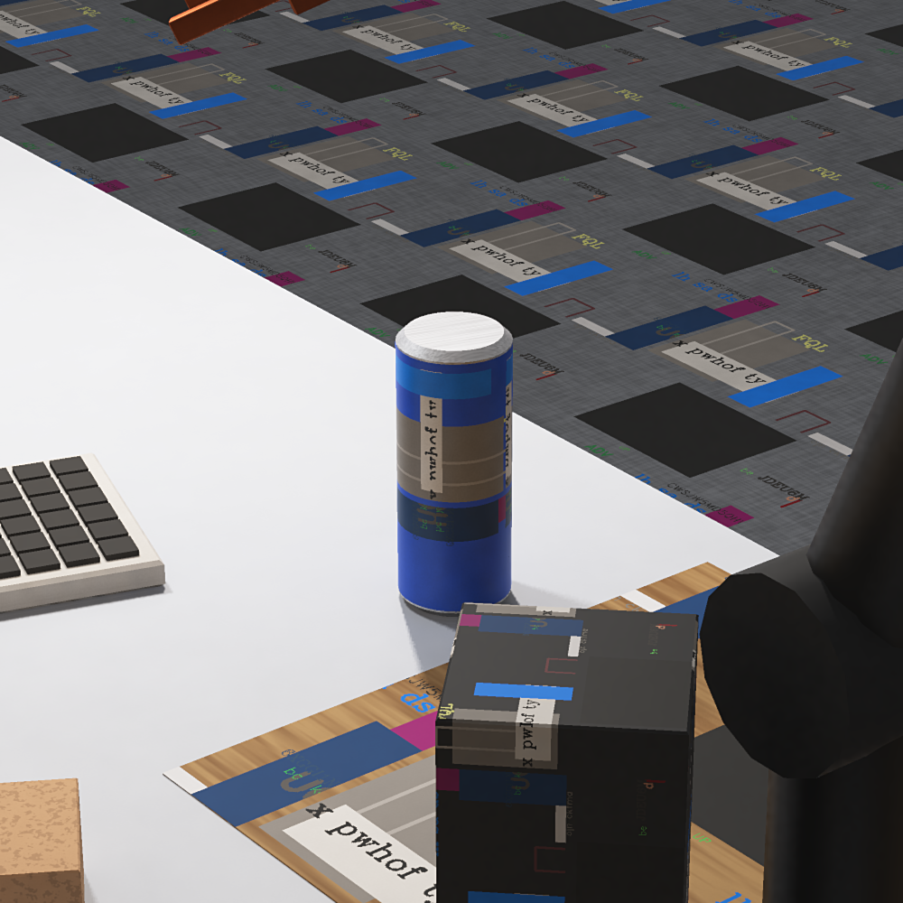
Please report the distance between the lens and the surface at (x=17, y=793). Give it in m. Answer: 1.2 meters
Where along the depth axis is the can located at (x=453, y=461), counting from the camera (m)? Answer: 1.4 meters
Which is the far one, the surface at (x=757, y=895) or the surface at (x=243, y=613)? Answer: the surface at (x=243, y=613)
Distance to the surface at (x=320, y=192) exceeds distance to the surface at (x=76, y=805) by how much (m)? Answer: 2.7 meters
